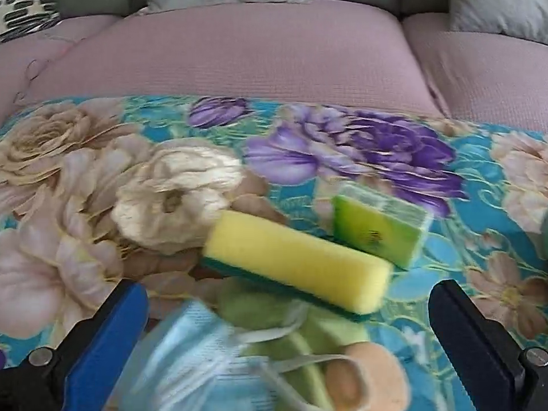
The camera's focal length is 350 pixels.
Vertical direction in the photo, the peach puff to the green packet: up.
For the blue face mask located at (196, 370) to end up where the peach puff located at (373, 378) is, the camera-frame move is 0.091 m to the right, 0.002 m down and 0.004 m back.
Along the image's vertical axis, the yellow sponge is displaced from the blue face mask in this direction: up.
To reach the green packet, the blue face mask would have to move horizontally in the image, toward the right.
If the blue face mask were picked up and set down at the yellow sponge, it would have traveled across the image to the right.
